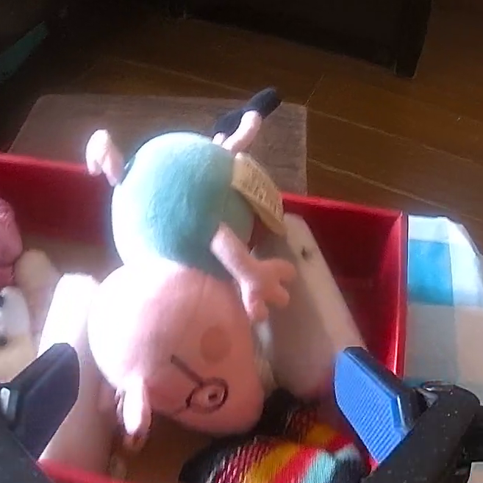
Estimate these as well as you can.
Identify whichever of the pink pig plush seen at (170, 340) and the red box seen at (56, 200) lies farther from the camera.
The red box.
teleop here, will the pink pig plush seen at (170, 340) fit between the pads at 3 centimeters open? Yes or no?
No.
